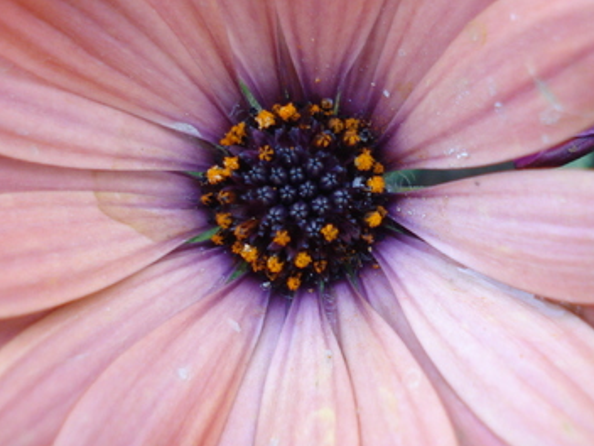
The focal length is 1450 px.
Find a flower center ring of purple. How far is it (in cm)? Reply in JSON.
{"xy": [297, 193], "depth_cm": 12.0}
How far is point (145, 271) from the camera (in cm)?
11.1
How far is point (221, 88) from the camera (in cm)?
11.7
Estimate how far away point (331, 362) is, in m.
0.110
